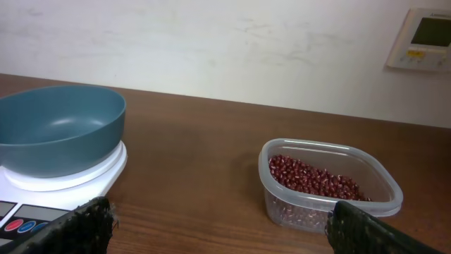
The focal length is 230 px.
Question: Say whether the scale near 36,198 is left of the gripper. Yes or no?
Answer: yes

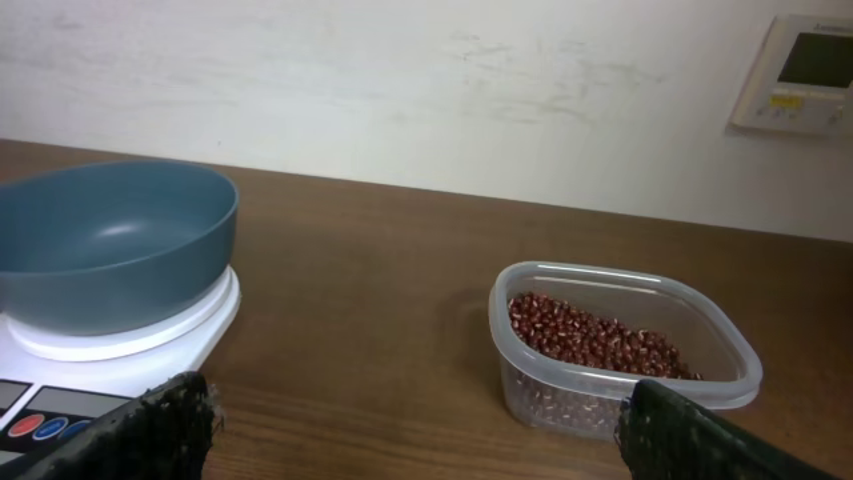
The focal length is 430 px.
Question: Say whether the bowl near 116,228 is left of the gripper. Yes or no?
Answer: yes

